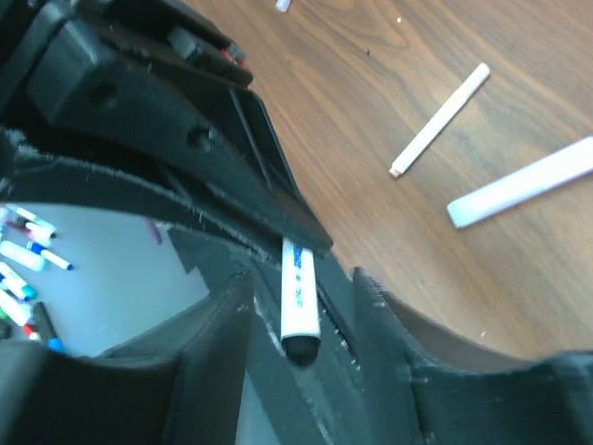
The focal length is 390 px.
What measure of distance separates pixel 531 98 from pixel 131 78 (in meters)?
0.336

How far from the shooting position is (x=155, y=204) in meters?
0.137

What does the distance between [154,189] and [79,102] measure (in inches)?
1.66

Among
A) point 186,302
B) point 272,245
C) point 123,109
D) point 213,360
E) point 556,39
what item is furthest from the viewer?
point 186,302

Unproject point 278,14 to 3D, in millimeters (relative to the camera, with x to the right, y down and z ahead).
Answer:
(-22, -250, 474)

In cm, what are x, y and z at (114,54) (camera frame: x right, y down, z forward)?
(-4.2, -3.9, 9.2)

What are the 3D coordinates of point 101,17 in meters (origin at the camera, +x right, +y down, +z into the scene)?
(-0.051, -0.054, 0.103)

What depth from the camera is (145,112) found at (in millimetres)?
108

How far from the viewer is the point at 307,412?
0.369 metres

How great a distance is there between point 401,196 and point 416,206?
0.68 inches

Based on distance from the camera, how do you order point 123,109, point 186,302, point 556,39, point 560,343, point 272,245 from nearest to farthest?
point 123,109
point 272,245
point 560,343
point 556,39
point 186,302

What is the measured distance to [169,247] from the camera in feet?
1.607

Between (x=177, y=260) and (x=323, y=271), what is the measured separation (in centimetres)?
19.3

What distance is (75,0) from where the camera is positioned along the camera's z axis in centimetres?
9.5

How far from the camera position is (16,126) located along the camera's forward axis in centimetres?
10.2

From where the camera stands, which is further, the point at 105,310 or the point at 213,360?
the point at 105,310

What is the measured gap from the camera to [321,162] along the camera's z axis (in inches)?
16.25

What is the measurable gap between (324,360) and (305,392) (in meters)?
0.036

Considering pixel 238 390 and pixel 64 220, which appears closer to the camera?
pixel 238 390

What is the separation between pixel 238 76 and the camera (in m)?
0.166

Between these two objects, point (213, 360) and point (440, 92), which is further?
point (440, 92)

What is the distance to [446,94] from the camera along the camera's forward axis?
14.17 inches

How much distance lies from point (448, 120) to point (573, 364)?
0.355m
